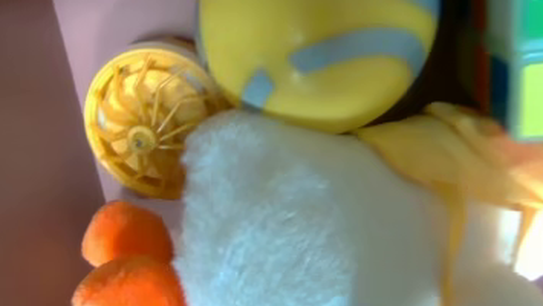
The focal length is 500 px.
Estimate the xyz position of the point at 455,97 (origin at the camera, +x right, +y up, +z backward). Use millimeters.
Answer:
(54, 17, -161)

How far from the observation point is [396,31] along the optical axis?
109mm

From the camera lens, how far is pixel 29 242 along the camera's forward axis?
14.2 centimetres

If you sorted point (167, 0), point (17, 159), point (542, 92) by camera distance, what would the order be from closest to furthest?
point (542, 92), point (17, 159), point (167, 0)

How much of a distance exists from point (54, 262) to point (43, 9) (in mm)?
86

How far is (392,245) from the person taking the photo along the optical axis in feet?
0.362

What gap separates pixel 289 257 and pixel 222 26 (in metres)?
0.052

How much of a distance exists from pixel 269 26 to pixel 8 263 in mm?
98

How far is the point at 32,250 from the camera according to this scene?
144mm

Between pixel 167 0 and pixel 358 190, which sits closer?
pixel 358 190

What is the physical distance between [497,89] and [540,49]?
1.5cm

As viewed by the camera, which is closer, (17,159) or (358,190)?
(358,190)

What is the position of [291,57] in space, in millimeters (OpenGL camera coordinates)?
(4, 20, -108)

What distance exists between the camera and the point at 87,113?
155 mm

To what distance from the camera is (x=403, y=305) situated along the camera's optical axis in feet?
0.356

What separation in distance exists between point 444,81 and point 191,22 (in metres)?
0.081

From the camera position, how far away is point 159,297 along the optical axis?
0.117 m

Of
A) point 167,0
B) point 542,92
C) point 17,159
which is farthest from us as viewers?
point 167,0

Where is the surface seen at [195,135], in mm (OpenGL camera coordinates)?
(-19, 4, -122)

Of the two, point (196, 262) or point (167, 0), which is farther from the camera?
point (167, 0)

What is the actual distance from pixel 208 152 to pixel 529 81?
0.217 feet

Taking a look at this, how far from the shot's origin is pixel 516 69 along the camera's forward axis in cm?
10.4

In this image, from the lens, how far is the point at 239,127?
115 millimetres
